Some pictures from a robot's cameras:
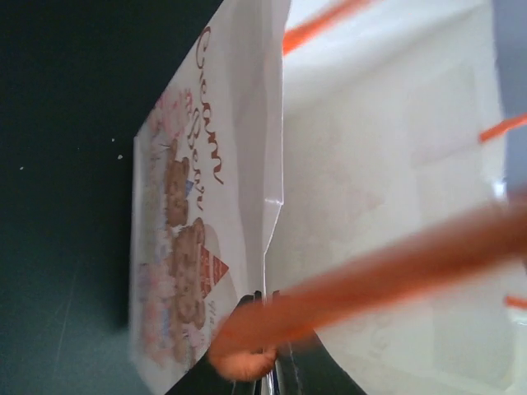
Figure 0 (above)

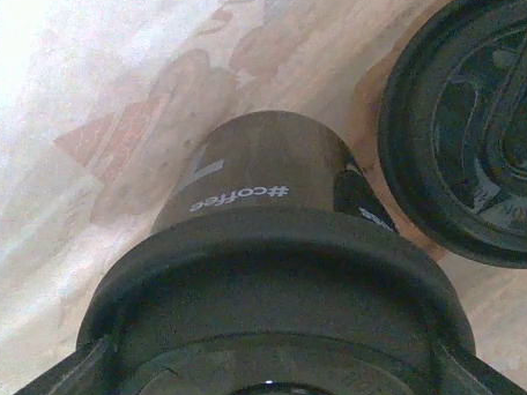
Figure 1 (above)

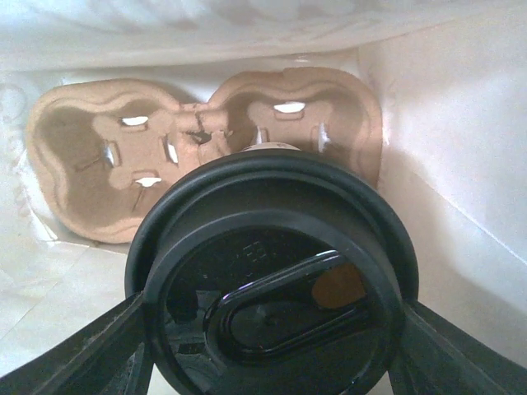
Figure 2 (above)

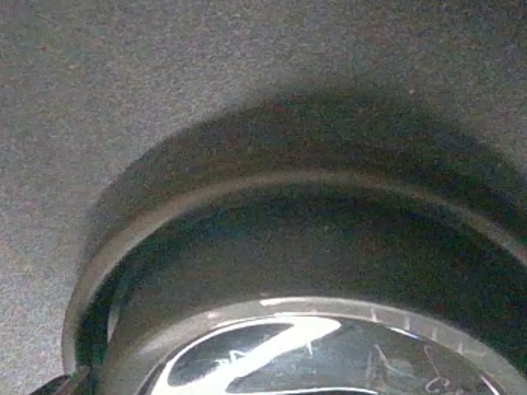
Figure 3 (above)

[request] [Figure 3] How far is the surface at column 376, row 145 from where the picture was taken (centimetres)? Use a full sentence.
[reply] The z-distance from the camera to the surface at column 376, row 145 is 8 cm.
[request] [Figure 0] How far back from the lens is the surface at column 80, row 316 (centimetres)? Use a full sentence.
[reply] The surface at column 80, row 316 has a depth from the camera of 30 cm.
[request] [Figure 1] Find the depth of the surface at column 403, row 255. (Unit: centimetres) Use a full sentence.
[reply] The camera sees the surface at column 403, row 255 at a depth of 9 cm.
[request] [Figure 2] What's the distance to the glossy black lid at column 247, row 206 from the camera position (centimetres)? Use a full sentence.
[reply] The glossy black lid at column 247, row 206 appears at a camera distance of 8 cm.
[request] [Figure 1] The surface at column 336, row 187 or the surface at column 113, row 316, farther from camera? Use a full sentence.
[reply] Of the pair the surface at column 336, row 187 and the surface at column 113, row 316, the one farther out is the surface at column 336, row 187.
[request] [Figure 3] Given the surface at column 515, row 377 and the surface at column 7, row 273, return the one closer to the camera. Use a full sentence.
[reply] From the camera's viewpoint, the closer of the surface at column 515, row 377 and the surface at column 7, row 273 is the surface at column 515, row 377.
